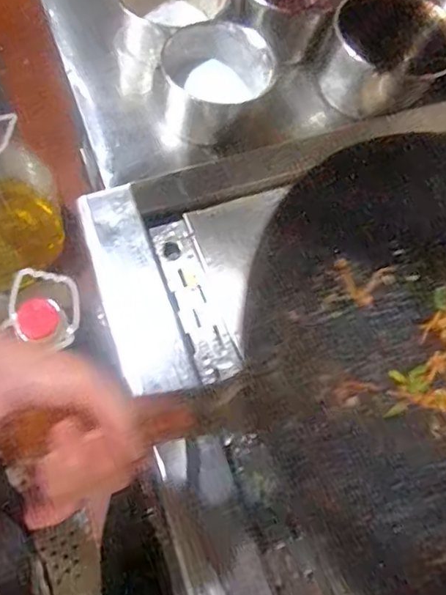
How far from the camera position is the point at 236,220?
0.713 meters

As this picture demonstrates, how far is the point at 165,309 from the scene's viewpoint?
0.653m

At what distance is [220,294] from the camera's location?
673 mm

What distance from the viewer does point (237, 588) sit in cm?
55.8

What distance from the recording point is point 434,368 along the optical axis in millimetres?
592

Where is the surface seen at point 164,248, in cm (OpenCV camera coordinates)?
(-7.6, -6.4, 69.3)

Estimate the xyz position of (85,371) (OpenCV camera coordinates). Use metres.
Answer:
(-0.087, 0.043, 0.349)

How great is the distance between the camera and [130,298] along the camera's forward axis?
64.4 cm

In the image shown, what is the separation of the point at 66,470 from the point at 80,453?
12mm

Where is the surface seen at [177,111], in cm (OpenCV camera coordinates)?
(-6.2, -25.0, 72.0)

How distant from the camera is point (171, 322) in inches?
25.73

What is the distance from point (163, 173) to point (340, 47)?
0.295m

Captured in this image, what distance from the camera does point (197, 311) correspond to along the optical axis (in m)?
0.664

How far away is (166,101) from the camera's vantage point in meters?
0.724

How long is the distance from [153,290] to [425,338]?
278 mm

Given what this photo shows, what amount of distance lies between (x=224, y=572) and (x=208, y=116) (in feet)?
1.632
